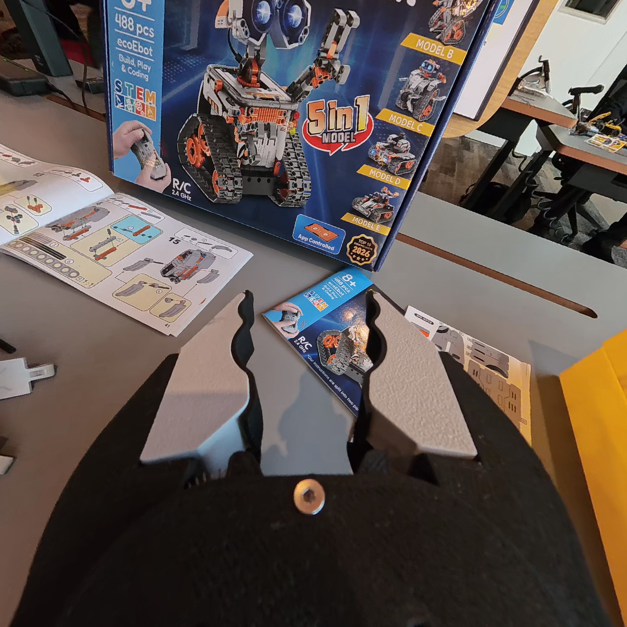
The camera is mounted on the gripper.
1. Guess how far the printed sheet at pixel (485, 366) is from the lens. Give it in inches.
It's roughly 9.9 inches from the lens.
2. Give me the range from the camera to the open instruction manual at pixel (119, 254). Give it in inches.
10.0 inches, roughly.
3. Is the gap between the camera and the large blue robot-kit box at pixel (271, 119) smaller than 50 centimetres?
yes
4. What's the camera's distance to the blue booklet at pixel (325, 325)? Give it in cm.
Maybe 24.6 centimetres.
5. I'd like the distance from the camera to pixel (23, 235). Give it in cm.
About 24.6 centimetres from the camera.
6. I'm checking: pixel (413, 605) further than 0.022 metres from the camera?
yes
